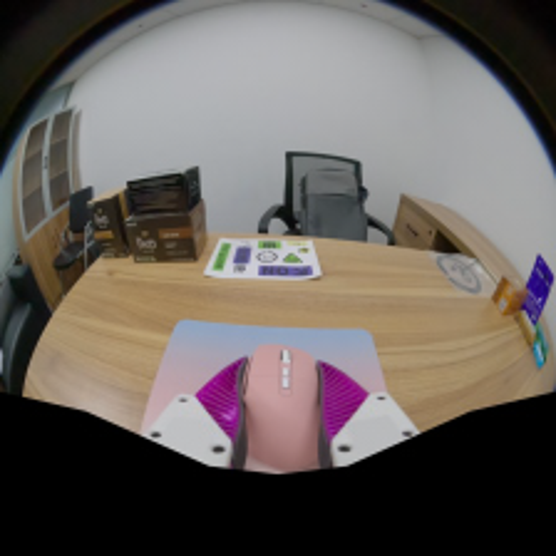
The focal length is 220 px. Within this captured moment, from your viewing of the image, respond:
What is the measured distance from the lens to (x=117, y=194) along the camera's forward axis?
1.091ft

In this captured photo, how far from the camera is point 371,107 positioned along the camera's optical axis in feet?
3.462

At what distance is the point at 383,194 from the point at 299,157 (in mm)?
812

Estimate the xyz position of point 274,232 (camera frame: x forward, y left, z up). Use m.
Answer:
(1.638, 0.031, 0.347)

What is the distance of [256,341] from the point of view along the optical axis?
0.260 meters

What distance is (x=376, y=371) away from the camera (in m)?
0.223

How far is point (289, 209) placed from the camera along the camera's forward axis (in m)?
1.108

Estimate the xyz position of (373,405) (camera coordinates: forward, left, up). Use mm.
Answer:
(84, -46, -63)

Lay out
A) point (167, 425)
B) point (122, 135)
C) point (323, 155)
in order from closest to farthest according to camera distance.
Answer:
point (167, 425) < point (323, 155) < point (122, 135)

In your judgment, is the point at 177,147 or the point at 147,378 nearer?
the point at 147,378

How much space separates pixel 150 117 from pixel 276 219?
1.355 m

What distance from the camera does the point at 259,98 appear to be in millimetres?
1070

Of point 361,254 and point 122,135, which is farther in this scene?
point 122,135

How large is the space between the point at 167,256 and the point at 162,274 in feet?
0.137

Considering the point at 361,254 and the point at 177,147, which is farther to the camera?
the point at 177,147

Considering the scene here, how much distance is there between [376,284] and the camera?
0.365 m

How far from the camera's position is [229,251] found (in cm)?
42.8

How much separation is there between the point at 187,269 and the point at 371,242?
5.242 feet

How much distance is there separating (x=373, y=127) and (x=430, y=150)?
546 mm

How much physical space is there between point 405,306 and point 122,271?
54.1cm

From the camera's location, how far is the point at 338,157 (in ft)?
3.405

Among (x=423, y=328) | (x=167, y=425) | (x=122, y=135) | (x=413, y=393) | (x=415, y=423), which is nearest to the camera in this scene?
(x=167, y=425)

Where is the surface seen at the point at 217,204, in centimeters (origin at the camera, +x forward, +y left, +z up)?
(154.6, 46.5, 55.3)
